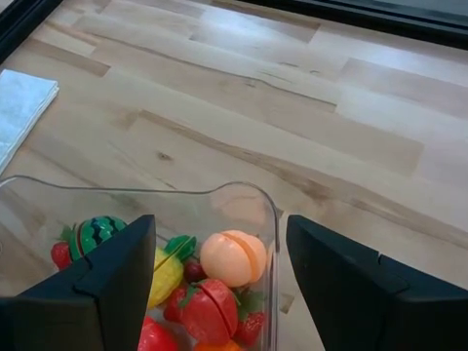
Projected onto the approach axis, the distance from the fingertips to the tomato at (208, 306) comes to 3.9 inches.
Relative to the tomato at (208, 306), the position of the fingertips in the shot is higher.
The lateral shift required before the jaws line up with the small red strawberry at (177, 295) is 1.2 inches left.
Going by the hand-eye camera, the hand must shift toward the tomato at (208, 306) down.
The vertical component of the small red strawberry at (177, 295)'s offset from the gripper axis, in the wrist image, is 5.6 inches down.
